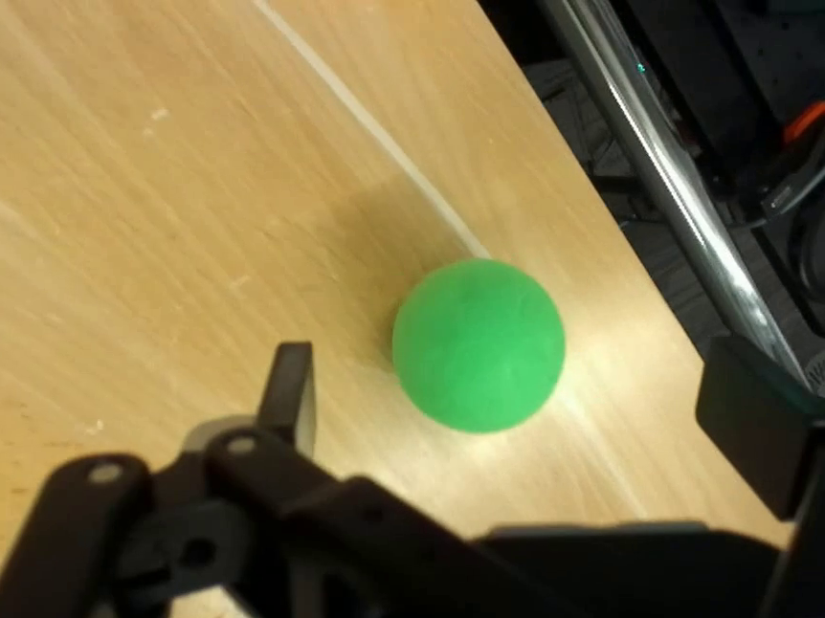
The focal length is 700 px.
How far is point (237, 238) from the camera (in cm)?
24.0
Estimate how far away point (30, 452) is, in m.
0.227
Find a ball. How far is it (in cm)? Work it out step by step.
Location: (479, 346)
Opposite edges: (417, 408), (540, 285)
Size in the image = sqrt((540 - 417)**2 + (408 - 285)**2) = 174 px
Actual size ~ 5.9 cm
Depth = focal length * actual size / size in the image = 700 * 5.9 / 174 = 23.7 cm
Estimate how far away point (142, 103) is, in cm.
22.4
